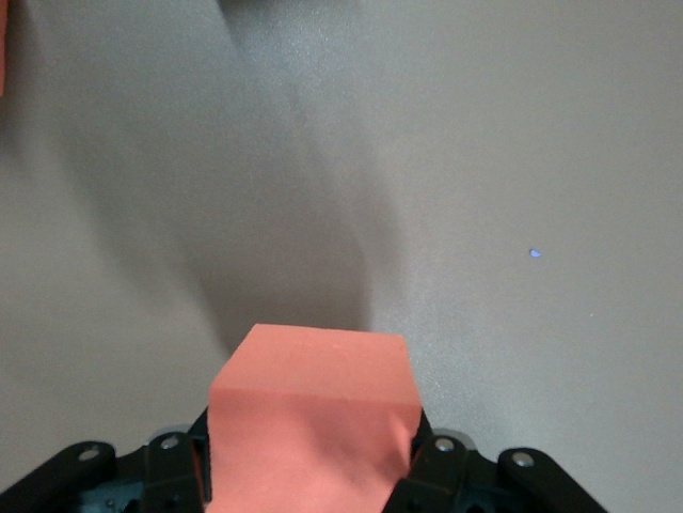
- If I drew a straight line from the surface at (278,486) to the surface at (369,130), how long would it be?
- 6.0 in.
- For the log: distance between the surface at (635,127) and the surface at (616,213)?
- 1.6 in.
- From where this photo was taken, how far away is the surface at (57,106)?
- 7.5 in.
- Which is the more faraway one, the surface at (394,462) or the surface at (527,340)?
- The surface at (527,340).
- depth from camera for the surface at (278,486)
- 4.7 in.
- Compute the depth of the surface at (369,130) in camera coordinates.
- 7.7 in.
- What's the depth to the surface at (635,127)?
- 7.7 in.
- Say how far the surface at (394,462) is from the surface at (527,340).
- 5.0 in.
